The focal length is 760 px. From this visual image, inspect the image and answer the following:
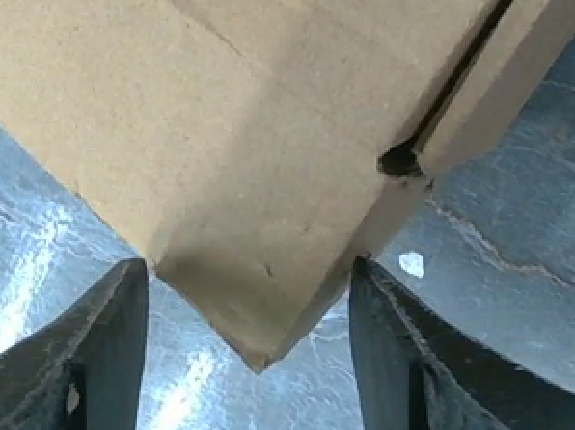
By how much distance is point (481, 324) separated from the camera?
18.7 centimetres

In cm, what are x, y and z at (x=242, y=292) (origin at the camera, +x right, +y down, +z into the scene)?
(-0.9, 1.4, 14.2)

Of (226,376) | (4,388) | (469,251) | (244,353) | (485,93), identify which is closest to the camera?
(4,388)

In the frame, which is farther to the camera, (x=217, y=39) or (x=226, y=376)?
(x=226, y=376)

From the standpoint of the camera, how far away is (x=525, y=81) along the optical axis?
0.441 feet

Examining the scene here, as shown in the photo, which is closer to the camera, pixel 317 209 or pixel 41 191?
pixel 317 209

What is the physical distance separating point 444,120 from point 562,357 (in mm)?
84

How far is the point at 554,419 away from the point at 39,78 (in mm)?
125

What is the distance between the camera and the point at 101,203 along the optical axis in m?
0.16

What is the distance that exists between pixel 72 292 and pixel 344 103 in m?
0.16

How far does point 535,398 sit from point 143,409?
18.6 cm

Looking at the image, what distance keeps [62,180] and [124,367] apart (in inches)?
2.11

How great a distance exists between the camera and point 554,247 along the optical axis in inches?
6.88

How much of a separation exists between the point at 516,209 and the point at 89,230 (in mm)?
137

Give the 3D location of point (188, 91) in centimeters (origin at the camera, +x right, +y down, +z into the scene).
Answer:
(-1.9, -2.3, 13.9)

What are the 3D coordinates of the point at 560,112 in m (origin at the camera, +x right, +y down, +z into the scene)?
(0.061, -0.023, 0.169)

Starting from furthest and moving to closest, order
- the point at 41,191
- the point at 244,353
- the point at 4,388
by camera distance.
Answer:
the point at 41,191
the point at 244,353
the point at 4,388

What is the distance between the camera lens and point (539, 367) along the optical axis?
18.2cm

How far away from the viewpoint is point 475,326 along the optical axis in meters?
0.19

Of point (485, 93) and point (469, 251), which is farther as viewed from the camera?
point (469, 251)

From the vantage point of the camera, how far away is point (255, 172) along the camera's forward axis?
0.444 ft

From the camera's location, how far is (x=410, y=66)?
119 millimetres

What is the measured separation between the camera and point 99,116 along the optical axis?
5.96 inches
